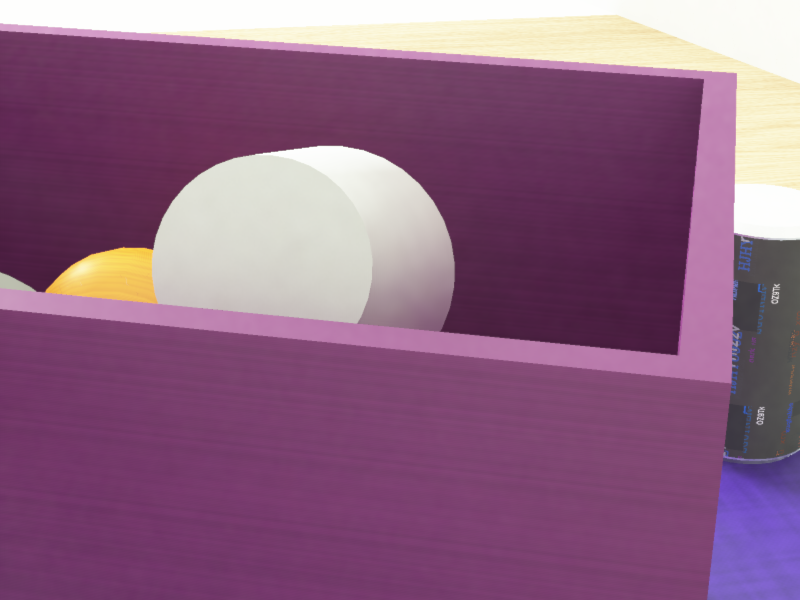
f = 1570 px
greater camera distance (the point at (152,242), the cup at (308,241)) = the point at (152,242)
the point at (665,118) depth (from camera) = 22.5 inches
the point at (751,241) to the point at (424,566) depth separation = 13.2 inches
